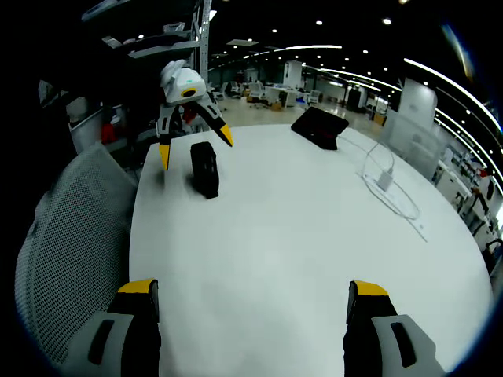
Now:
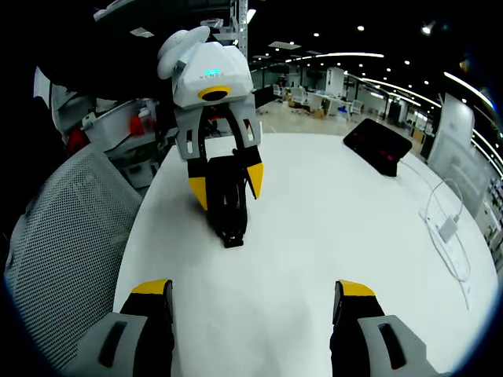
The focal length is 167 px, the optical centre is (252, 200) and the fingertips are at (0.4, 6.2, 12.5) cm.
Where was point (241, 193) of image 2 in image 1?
[214, 162]
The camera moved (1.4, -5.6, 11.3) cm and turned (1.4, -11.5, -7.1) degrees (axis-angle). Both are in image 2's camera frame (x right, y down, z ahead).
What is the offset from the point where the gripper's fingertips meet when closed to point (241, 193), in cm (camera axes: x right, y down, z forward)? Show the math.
Same point in image 1: (214, 162)
Lens distortion: too large to triangulate
Depth by eye ≈ 19.1 cm
Right of the camera = (x - centre x) × depth / focal length = (241 - 252) × 19.1 / 167 = -1.3 cm
Down from the camera = (y - centre y) × depth / focal length = (193 - 200) × 19.1 / 167 = -0.8 cm
From the fingertips = (right, down, depth) - fingertips = (-1.3, -0.8, 19.1) - (0.4, 6.2, 12.5) = (-1.7, -7.0, 6.6) cm
Would closing now pinch that exact spot? no
